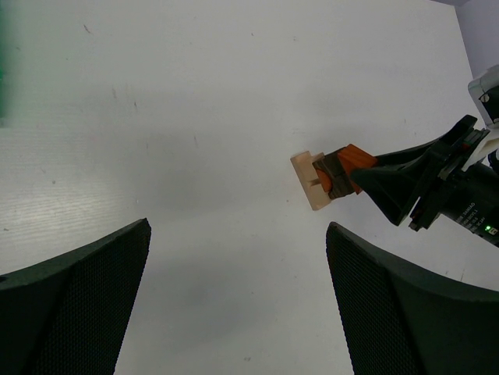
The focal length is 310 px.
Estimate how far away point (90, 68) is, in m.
0.38
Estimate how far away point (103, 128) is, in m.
0.37
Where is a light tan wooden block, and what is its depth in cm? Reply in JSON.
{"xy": [317, 197], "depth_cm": 46.0}
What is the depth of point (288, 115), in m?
0.49
